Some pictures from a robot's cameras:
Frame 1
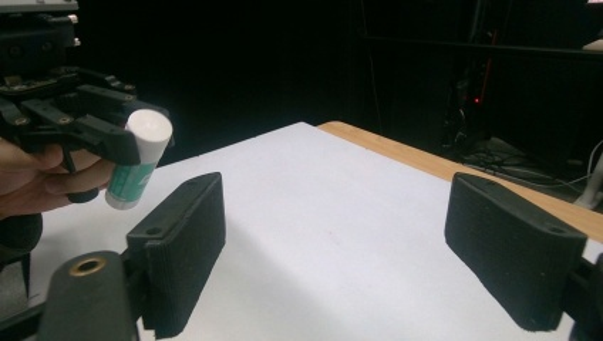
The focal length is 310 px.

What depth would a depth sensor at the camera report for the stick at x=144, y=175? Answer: 215 mm
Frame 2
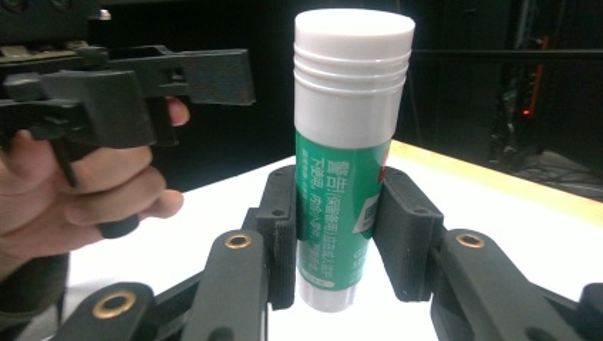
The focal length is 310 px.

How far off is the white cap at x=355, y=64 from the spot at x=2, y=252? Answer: 233 mm
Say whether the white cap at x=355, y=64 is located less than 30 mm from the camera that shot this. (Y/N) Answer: N
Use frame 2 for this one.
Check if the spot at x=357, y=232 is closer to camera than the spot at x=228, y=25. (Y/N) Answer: Y
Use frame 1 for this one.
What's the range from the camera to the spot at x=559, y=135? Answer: 1455 mm
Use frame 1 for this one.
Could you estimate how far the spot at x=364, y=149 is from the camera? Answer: 552 mm
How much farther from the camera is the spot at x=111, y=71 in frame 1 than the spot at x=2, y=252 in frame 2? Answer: 702 mm
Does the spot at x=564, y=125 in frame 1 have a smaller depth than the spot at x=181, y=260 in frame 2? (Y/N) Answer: N
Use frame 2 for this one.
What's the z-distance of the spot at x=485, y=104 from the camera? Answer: 1308 mm
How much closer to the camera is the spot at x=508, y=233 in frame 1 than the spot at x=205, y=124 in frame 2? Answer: 943 mm
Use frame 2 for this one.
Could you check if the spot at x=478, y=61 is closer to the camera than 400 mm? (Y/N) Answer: N
